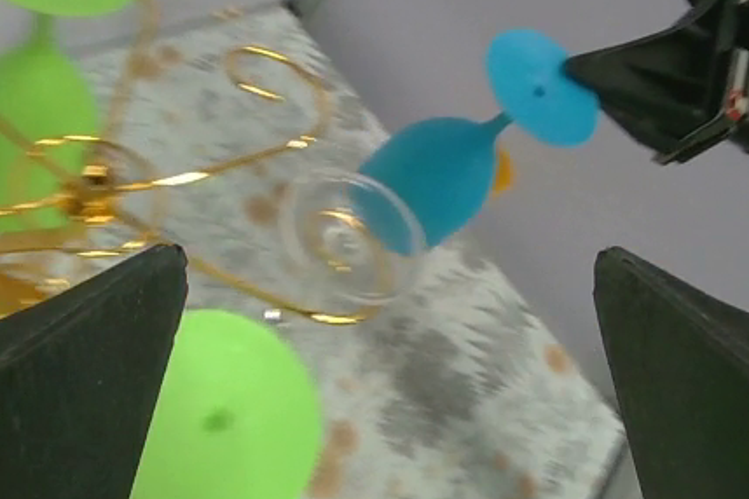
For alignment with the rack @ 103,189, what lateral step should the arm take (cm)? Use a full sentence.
With respect to the gripper tips, the lateral displacement of the rack @ 103,189 is 11.2 cm to the left.
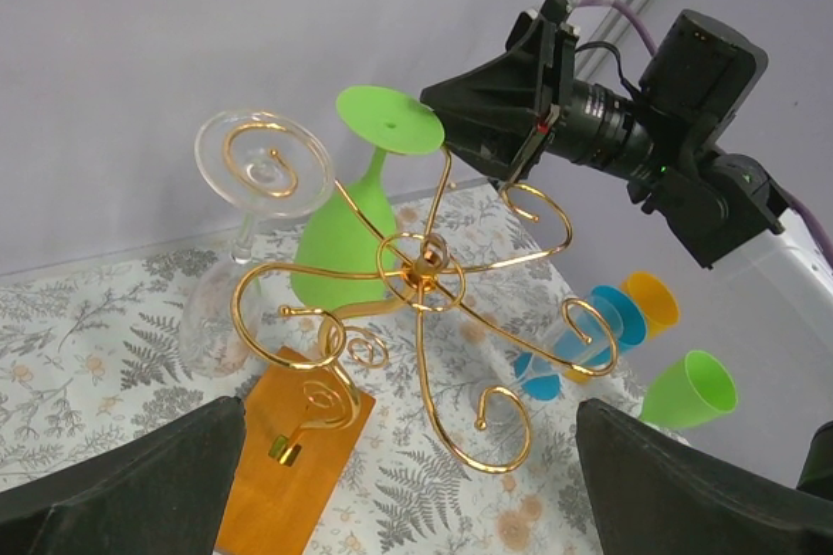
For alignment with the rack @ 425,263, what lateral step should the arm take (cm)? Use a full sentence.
With respect to the gripper tips, the lateral displacement of the rack @ 425,263 is 0.7 cm to the right.
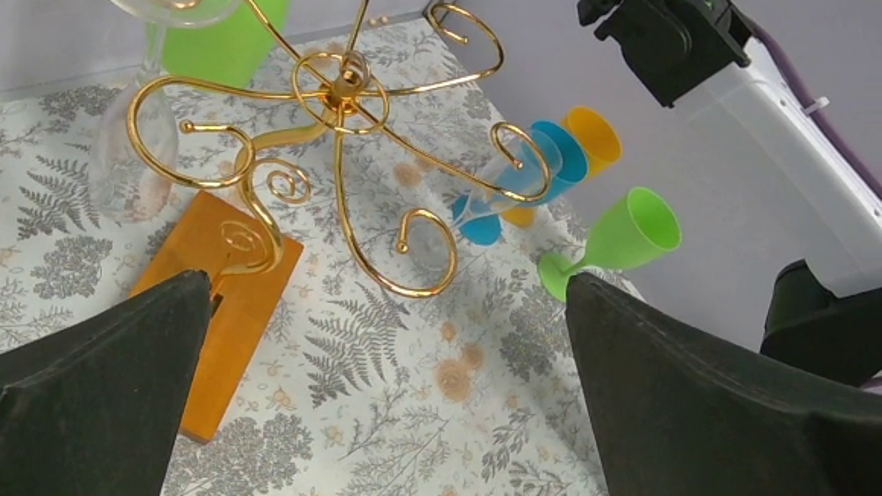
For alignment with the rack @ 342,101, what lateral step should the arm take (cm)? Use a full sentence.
With respect to the gripper tips, the lateral displacement of the rack @ 342,101 is 2.6 cm to the left.
